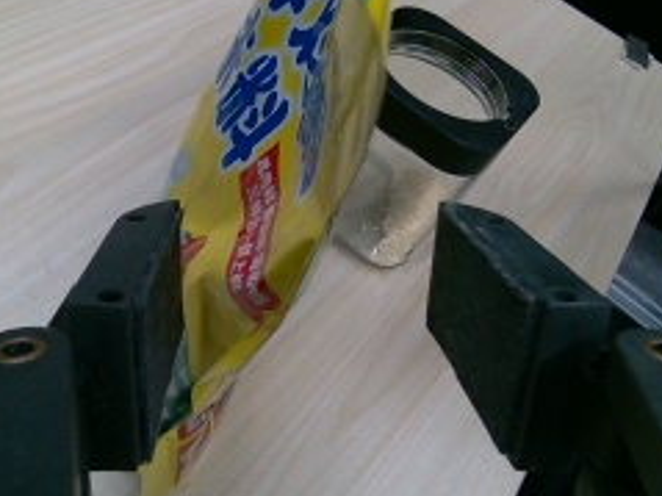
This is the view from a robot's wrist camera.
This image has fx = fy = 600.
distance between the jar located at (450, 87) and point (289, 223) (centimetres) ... 18.3
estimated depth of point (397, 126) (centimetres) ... 22.8
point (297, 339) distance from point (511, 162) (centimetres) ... 20.3
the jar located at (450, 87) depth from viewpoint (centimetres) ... 26.1
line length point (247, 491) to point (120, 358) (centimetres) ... 14.3
